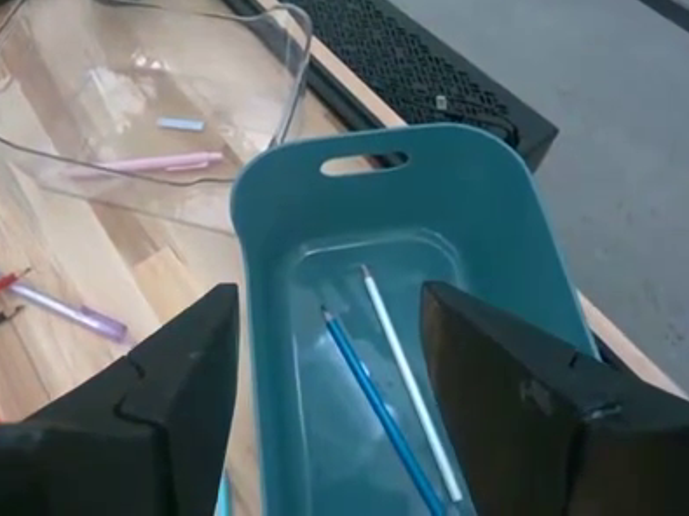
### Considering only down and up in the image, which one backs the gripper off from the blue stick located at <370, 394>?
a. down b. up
b

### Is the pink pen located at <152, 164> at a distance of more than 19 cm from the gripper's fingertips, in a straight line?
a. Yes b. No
a

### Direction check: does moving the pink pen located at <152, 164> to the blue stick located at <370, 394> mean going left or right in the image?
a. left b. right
b

